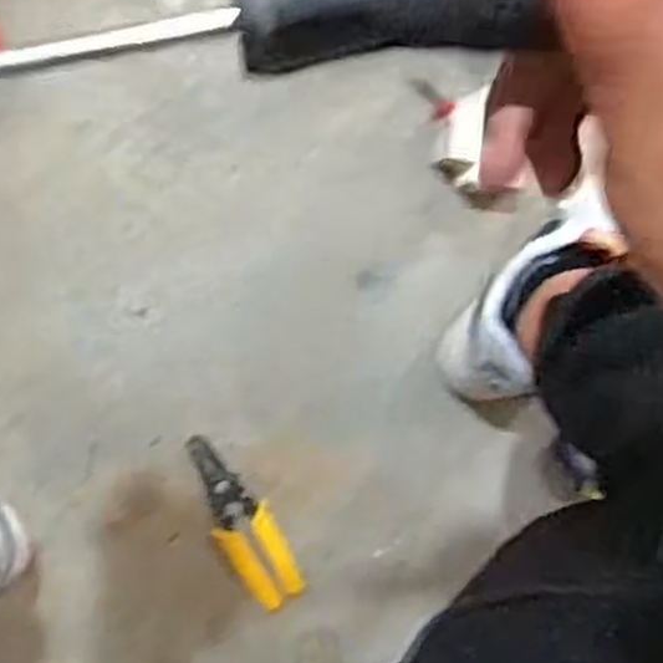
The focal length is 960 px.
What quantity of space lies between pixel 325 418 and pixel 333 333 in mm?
73

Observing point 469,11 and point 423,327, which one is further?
point 423,327

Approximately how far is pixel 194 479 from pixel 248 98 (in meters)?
0.318

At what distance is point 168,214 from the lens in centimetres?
80.5

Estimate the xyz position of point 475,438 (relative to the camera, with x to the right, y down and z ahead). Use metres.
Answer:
(0.123, 0.093, 0.835)

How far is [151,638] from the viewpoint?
2.607 ft

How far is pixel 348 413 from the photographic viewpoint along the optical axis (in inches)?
32.76

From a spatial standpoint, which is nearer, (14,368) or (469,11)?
(469,11)

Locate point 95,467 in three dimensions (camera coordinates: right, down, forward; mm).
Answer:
(-201, 115, 795)

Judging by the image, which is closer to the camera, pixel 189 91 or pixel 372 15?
pixel 372 15

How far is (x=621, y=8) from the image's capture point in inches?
8.23

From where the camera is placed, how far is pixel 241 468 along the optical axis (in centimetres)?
80.9

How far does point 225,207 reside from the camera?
2.690ft

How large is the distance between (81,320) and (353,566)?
1.027 feet

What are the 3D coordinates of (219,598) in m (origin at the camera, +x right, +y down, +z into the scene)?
(-0.096, 0.231, 0.801)

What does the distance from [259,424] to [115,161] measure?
9.72 inches

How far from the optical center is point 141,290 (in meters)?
0.793

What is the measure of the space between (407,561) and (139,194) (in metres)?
0.383

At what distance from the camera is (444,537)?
82.5 cm

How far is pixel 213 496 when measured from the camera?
801mm

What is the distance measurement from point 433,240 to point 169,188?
22.6 cm
